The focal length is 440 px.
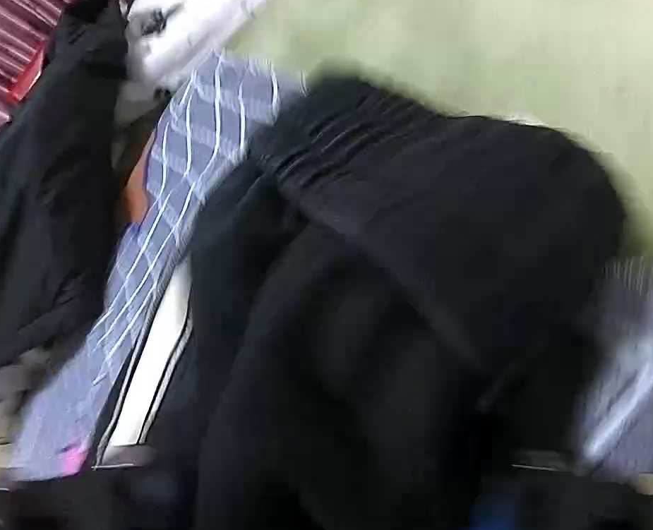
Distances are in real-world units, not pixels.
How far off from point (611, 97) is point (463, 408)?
0.403 ft

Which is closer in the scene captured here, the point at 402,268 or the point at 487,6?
the point at 402,268

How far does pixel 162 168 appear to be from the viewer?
429mm

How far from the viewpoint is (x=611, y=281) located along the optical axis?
9.9cm

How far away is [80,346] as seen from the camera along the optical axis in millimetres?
463

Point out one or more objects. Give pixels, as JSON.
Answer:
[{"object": "pants", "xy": [392, 311]}]

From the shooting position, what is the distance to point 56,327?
16.66 inches

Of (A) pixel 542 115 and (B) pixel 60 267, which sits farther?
(B) pixel 60 267

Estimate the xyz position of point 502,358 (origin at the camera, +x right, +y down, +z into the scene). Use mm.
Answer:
(32, 17, 74)

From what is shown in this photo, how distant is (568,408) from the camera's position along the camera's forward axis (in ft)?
0.301

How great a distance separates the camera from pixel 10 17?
1558mm

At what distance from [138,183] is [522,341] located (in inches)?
19.36

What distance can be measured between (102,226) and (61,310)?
0.109m

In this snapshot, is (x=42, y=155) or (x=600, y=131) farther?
(x=42, y=155)

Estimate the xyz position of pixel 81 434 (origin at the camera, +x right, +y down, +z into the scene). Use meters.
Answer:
(-0.248, 0.172, 0.368)

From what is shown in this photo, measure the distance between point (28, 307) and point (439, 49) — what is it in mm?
496

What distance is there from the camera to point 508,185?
83 mm

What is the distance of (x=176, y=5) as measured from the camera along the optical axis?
68.4 centimetres
